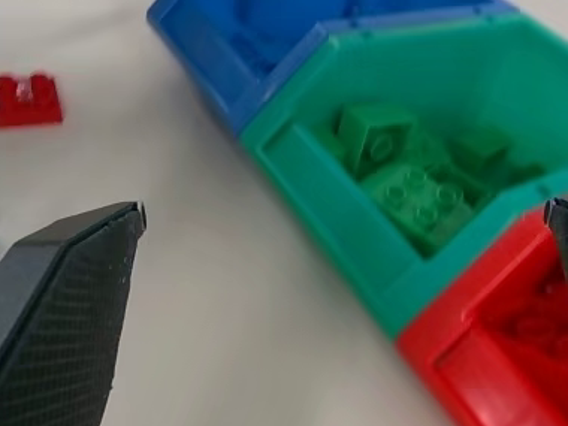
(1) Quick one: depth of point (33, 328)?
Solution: Close to 65 mm.
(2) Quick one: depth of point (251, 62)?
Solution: Close to 308 mm.
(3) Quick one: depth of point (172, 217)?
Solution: Close to 272 mm.
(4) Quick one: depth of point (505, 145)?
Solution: Close to 328 mm.
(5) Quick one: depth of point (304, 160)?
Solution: Close to 260 mm.
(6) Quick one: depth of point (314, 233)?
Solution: Close to 249 mm.
